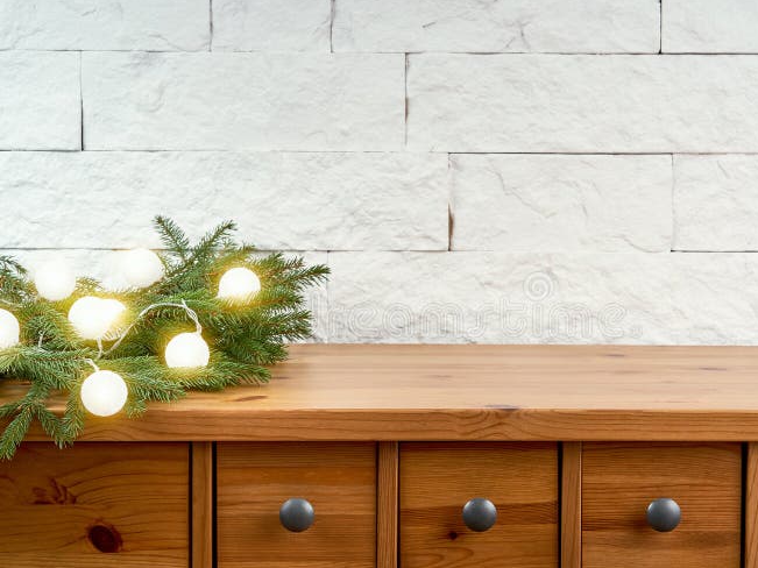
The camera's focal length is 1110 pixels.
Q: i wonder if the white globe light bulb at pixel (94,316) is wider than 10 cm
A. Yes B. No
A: B.
